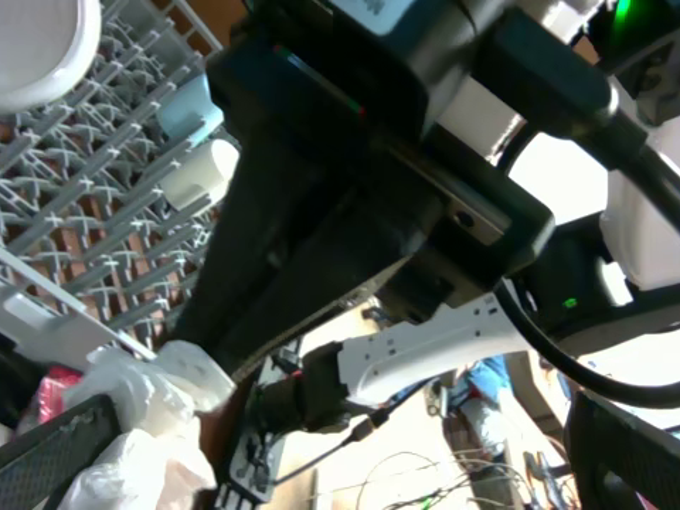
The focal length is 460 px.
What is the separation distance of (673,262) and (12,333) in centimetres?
47.6

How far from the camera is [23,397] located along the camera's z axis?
362mm

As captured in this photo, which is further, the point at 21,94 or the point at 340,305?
the point at 21,94

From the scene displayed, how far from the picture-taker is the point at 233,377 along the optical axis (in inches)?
4.34

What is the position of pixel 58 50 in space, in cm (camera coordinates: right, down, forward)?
(-23.5, -17.1, 38.4)

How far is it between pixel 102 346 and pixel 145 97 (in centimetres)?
39.1

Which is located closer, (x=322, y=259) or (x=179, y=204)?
(x=322, y=259)

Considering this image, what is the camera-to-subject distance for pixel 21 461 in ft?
0.224

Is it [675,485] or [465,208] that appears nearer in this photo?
[675,485]

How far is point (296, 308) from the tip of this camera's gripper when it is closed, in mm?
28

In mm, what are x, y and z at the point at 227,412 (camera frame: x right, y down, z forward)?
(-132, 185, 540)

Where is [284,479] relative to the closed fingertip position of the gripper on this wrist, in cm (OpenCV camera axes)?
(-6.6, 22.9, 44.2)

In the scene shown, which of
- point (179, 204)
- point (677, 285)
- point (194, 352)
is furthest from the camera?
point (179, 204)

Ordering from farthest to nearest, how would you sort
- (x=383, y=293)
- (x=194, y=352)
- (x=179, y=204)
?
(x=179, y=204), (x=383, y=293), (x=194, y=352)

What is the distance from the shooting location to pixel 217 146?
549mm

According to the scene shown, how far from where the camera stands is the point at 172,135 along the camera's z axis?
0.611 m

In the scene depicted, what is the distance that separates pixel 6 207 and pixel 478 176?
44.5 centimetres

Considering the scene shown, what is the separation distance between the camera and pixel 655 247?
291mm

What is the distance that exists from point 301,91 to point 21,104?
38.6 centimetres

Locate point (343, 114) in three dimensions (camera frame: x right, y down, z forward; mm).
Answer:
(1, -35, 114)

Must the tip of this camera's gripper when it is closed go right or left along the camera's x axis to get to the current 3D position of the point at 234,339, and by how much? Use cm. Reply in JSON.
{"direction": "left", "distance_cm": 2.5}

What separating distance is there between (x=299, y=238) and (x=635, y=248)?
0.277 meters

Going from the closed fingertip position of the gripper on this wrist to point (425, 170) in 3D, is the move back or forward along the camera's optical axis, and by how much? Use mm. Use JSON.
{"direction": "forward", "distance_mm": 21}

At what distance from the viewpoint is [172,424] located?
0.322 feet

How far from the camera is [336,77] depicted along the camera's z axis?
0.375ft

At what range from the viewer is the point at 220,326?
0.109m

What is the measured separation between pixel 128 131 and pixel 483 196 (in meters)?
0.474
